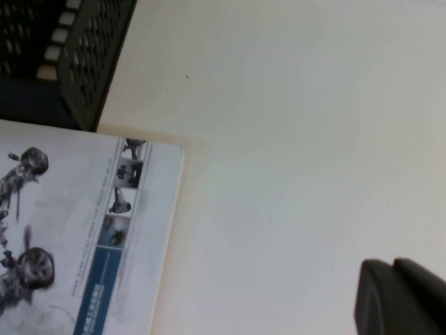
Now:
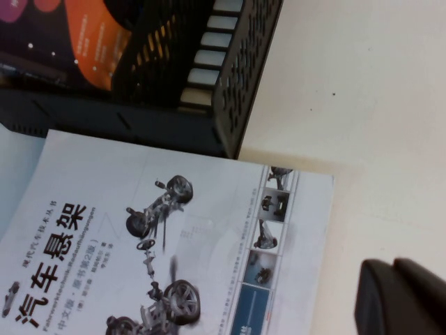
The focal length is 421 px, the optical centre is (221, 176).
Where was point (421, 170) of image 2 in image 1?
[257, 142]
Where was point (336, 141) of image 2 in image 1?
[188, 118]
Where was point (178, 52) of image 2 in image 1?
[34, 28]
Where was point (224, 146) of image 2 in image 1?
[75, 117]
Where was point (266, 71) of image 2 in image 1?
[125, 52]
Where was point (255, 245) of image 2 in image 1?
[110, 210]
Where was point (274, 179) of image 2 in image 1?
[129, 150]
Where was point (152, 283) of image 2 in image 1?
[5, 252]
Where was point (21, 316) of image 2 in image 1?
out of view
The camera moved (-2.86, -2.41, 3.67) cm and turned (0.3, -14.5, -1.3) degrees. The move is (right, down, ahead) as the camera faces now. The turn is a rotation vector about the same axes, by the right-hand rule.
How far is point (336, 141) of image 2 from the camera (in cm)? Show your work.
In image 1: (188, 118)
Lens distortion: small
With the camera's turn undone = (188, 118) rotated by (-0.3, 14.5, 1.3) degrees = (297, 120)
Disparity in x = 297 - 336 = -39 px
Pixels from centre = 297 - 221 = 76 px
Depth = (focal length * move right - pixels from centre * move ahead) / disparity = (421 * (-2.86) - 76 * 3.67) / (-39) = (-1204.06 - 278.92) / (-39) = -1482.98 / (-39) = 38.0 cm
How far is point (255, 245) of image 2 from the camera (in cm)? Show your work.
In image 1: (110, 210)
Lens distortion: small
With the camera's turn undone = (110, 210) rotated by (-0.3, 14.5, 1.3) degrees = (218, 210)
Disparity in x = 218 - 255 = -37 px
Pixels from centre = 218 - 221 = -3 px
Depth = (focal length * move right - pixels from centre * move ahead) / disparity = (421 * (-2.86) - (-3) * 3.67) / (-37) = (-1204.06 - (-11.01)) / (-37) = -1193.05 / (-37) = 32.2 cm
